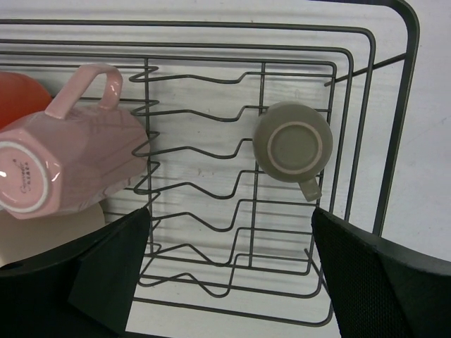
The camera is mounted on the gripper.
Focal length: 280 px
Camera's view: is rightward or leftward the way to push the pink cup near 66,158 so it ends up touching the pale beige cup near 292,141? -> Rightward.
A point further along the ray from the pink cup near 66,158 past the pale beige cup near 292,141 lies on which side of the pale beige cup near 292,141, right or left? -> Right.
